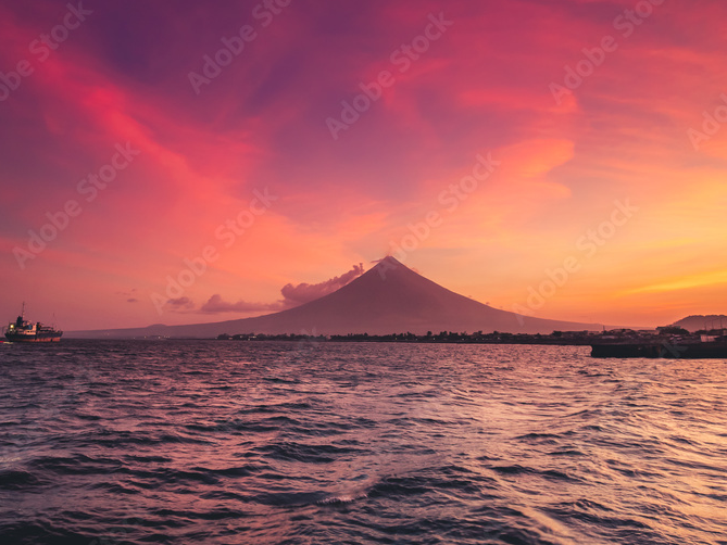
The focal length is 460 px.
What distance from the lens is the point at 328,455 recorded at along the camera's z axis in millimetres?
13905

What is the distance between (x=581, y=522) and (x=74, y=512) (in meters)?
9.68

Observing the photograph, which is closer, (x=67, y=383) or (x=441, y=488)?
(x=441, y=488)

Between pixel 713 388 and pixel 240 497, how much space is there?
40.7 meters

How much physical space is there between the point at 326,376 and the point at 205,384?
14240 millimetres

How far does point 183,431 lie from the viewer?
16.7 metres

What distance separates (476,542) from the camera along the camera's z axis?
8214mm

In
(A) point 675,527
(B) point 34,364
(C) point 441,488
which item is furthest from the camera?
(B) point 34,364

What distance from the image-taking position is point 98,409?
20906 mm

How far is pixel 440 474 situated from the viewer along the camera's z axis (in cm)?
1201

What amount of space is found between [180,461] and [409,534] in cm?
731

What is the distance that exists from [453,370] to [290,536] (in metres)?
51.1

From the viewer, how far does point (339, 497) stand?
1025 centimetres

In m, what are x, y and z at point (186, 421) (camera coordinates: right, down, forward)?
(-7.43, 6.25, 18.65)

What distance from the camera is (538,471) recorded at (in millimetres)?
12703

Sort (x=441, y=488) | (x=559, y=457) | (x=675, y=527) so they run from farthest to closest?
1. (x=559, y=457)
2. (x=441, y=488)
3. (x=675, y=527)

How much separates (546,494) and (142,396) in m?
23.7

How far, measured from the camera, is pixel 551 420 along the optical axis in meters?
21.0

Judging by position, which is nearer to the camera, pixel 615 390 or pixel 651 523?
pixel 651 523

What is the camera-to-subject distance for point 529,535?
8592 mm

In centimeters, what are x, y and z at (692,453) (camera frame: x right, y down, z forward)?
(979, 549, 1547)

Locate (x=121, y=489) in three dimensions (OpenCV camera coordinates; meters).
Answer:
(-5.58, 4.98, 10.19)

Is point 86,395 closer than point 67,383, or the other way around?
point 86,395
